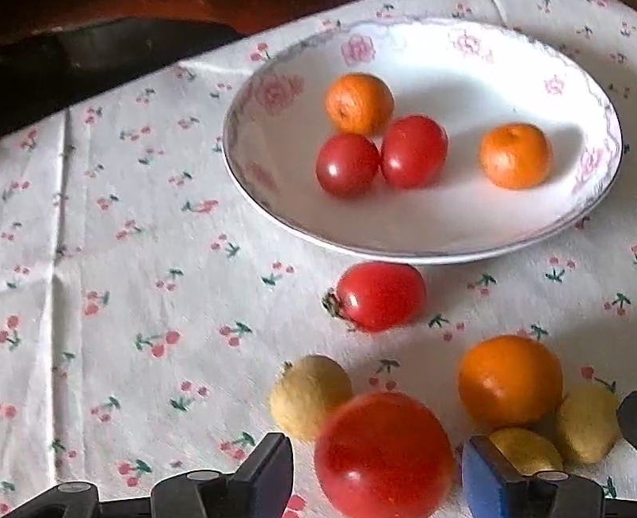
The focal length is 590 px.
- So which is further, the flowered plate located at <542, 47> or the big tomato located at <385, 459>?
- The flowered plate sits farther back.
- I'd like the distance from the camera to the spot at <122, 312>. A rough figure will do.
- I'd say 25 cm.
